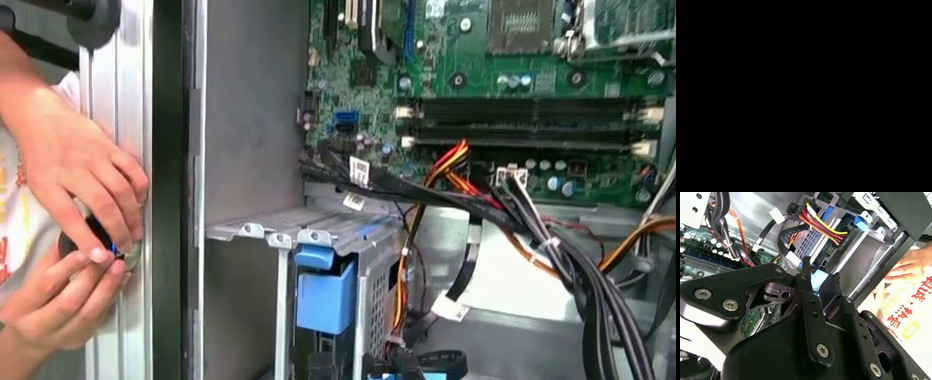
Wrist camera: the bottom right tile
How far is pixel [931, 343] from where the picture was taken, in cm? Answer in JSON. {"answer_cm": 54.8}
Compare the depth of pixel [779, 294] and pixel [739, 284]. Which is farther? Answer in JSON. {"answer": "pixel [779, 294]"}
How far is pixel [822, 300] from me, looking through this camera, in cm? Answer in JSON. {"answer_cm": 13.8}
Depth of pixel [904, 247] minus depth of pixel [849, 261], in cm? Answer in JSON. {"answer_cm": -7.5}
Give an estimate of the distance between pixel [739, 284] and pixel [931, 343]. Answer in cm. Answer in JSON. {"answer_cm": 70.1}
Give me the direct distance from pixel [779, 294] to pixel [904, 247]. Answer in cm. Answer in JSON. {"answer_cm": 18.0}
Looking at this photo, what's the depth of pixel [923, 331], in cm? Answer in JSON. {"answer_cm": 55.5}
